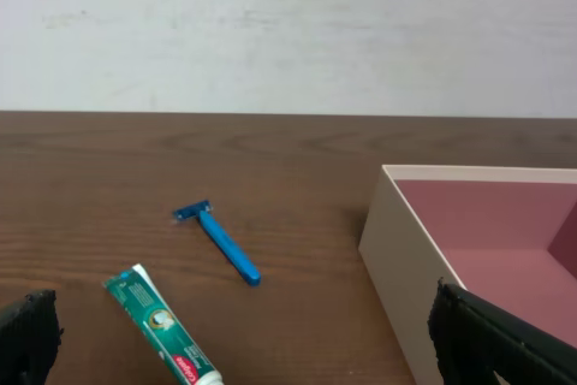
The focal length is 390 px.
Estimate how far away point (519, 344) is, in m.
0.061
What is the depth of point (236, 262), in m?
0.329
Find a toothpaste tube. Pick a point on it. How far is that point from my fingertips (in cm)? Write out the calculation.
Where the fingertips would meet: at (232, 307), depth ≈ 9.5 cm
Toothpaste tube: at (131, 288), depth ≈ 29.8 cm
Forward = object depth − fingertip depth = 29.8 − 9.5 = 20.3 cm
Right of the fingertips ≈ -7.9 cm
Down from the fingertips ≈ 5.7 cm
Distance = √(forward² + right² + down²) = √(20.3² + (-7.9)² + 5.7²) = 22.5 cm
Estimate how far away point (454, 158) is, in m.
0.530
